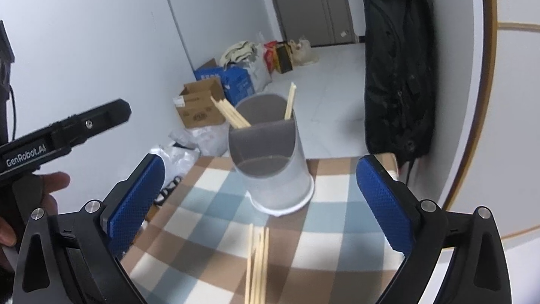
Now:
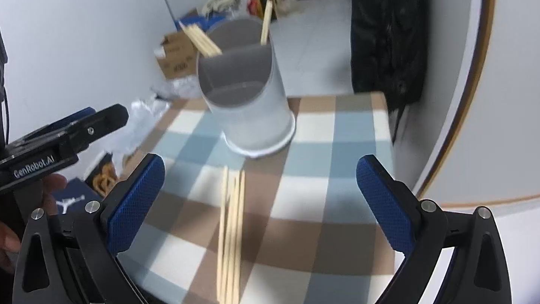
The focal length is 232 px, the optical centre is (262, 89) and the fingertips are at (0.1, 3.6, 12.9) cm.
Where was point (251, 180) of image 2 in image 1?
[275, 235]
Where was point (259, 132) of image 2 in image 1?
[282, 195]
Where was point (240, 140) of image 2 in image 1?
[265, 202]
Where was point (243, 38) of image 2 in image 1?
[269, 114]
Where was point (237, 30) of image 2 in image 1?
[263, 105]
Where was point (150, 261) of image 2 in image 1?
[180, 302]
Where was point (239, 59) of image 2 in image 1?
[266, 133]
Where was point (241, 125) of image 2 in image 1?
[267, 191]
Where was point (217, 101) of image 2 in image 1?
[246, 171]
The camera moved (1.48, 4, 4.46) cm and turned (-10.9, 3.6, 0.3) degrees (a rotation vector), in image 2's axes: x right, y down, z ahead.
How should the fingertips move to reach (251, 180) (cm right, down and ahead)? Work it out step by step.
Same point in image 1: (275, 235)
Lens distortion: too large to triangulate
Depth: about 30.6 cm
Right of the camera: about -1.5 cm
Down from the camera: about 12.6 cm
From the fingertips = (right, down, depth) - fingertips = (-1.5, 12.6, 30.6) - (0.1, 3.6, 12.9) = (-1.6, 9.0, 17.7) cm
Between the fingers? no
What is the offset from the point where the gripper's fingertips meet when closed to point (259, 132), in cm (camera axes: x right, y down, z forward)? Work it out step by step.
Same point in image 1: (282, 195)
Lens distortion: too large to triangulate
Depth: about 30.7 cm
Right of the camera = (x - centre x) * depth / focal length = (259 - 262) * 30.7 / 232 = -0.4 cm
Down from the camera = (y - centre y) * depth / focal length = (132 - 89) * 30.7 / 232 = 5.7 cm
From the fingertips = (right, down, depth) - fingertips = (-0.4, 5.7, 30.7) - (0.1, 3.6, 12.9) = (-0.5, 2.1, 17.8) cm
Between the fingers? no
